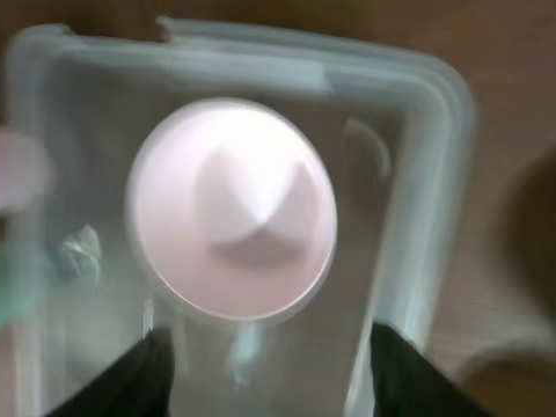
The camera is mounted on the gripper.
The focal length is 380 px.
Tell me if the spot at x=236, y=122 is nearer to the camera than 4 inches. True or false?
False.
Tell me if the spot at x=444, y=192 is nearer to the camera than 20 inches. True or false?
True.
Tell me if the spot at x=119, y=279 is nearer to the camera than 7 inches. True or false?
False.
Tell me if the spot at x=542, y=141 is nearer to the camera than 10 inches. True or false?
True.
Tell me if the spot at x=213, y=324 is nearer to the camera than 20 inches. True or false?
True.
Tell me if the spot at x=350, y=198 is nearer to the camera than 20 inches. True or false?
True.
